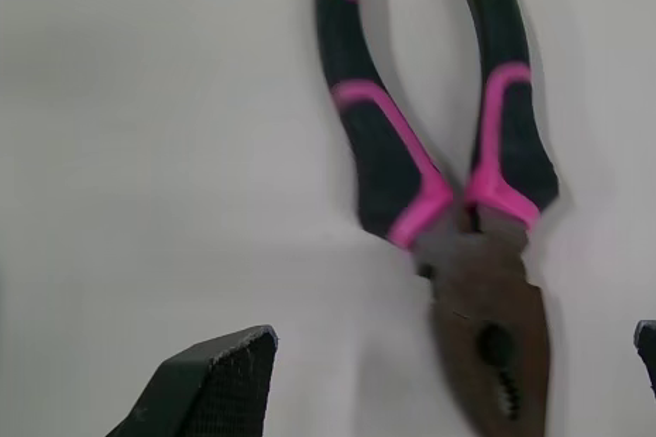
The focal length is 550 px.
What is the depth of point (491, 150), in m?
0.14
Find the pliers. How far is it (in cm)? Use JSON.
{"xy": [466, 244], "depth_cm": 13.1}
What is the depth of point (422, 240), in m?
0.13
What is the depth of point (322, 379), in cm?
13.4
